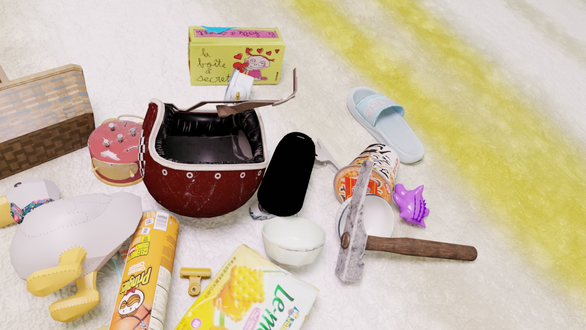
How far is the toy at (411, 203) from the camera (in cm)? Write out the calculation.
Opposite edges: (422, 184), (422, 227)
Physical size across the view ≈ 8.9 cm
Apparent size = 227 - 184 = 43 px
Focal length ≈ 420 px
Depth = focal length × physical size / apparent size = 420 × 8.9 / 43 = 86.9 cm
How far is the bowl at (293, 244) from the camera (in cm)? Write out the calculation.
Opposite edges: (262, 239), (325, 239)
Physical size across the view ≈ 11.4 cm
Apparent size = 325 - 262 = 63 px
Depth = focal length × physical size / apparent size = 420 × 11.4 / 63 = 76.0 cm
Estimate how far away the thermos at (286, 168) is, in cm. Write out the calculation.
Opposite edges: (298, 132), (275, 215)
Physical size across the view ≈ 17.3 cm
Apparent size = √((298 - 275)² + (215 - 132)²) = 86 px
Depth = focal length × physical size / apparent size = 420 × 17.3 / 86 = 84.5 cm
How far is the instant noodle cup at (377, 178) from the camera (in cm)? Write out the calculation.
Opposite edges: (336, 173), (397, 173)
Physical size across the view ≈ 12.7 cm
Apparent size = 397 - 336 = 61 px
Depth = focal length × physical size / apparent size = 420 × 12.7 / 61 = 87.4 cm
